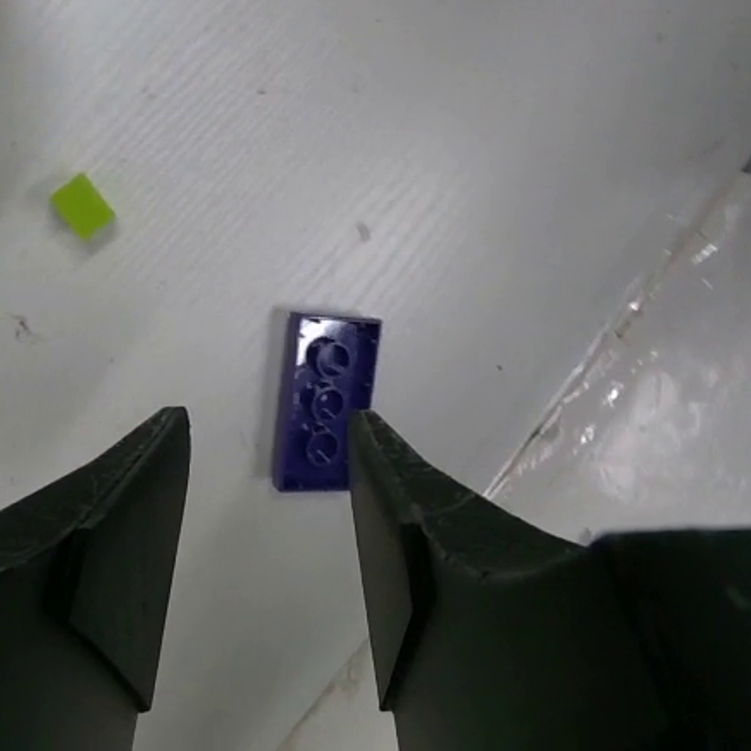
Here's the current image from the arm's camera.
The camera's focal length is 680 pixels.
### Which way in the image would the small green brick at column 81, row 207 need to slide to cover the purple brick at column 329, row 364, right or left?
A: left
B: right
B

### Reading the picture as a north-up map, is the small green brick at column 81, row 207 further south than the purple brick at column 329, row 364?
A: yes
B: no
B

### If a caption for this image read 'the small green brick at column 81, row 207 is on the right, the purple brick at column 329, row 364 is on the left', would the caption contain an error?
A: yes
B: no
A

